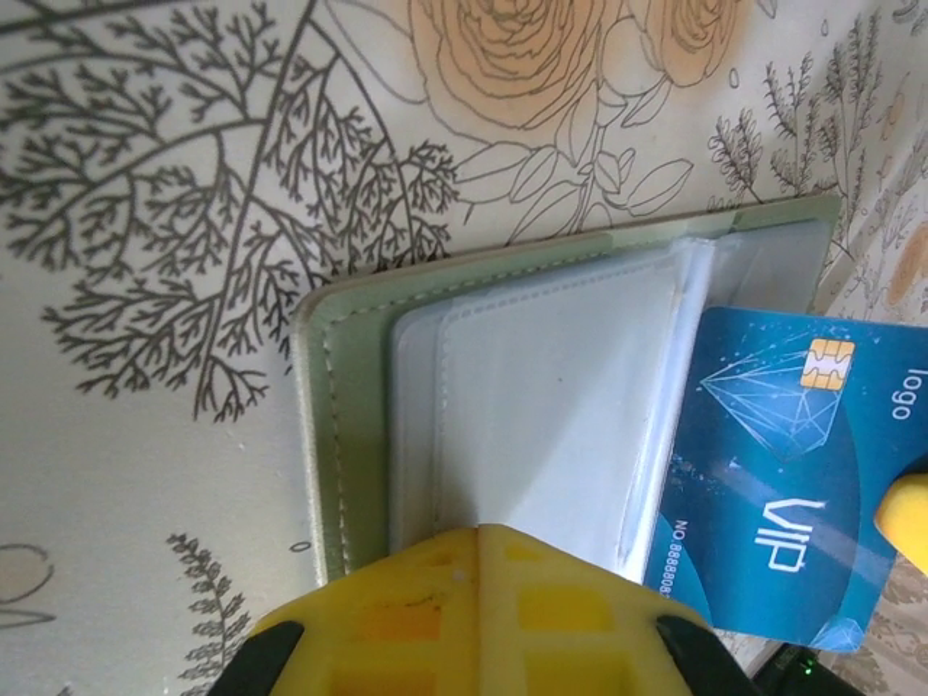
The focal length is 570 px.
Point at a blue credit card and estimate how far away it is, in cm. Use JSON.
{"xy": [783, 479], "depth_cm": 12.8}
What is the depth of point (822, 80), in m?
0.134
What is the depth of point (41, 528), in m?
0.058
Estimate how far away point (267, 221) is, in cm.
6.2
